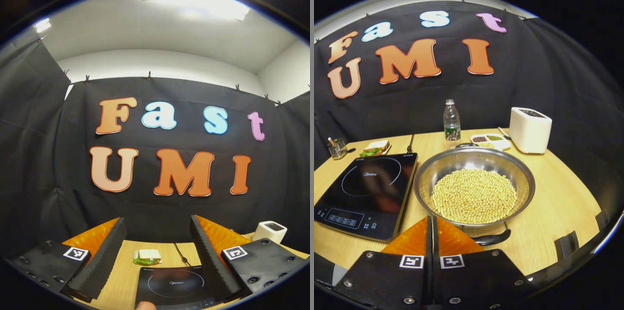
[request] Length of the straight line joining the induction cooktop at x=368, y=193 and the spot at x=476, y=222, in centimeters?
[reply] 25.7
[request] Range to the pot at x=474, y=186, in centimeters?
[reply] 34.9
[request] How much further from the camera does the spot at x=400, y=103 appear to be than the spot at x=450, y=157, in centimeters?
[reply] 29.0
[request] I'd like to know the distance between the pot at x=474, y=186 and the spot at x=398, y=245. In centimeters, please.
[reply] 28.4
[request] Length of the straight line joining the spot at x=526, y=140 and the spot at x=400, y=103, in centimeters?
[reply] 69.8
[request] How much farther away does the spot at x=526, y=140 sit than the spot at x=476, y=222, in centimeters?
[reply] 25.7
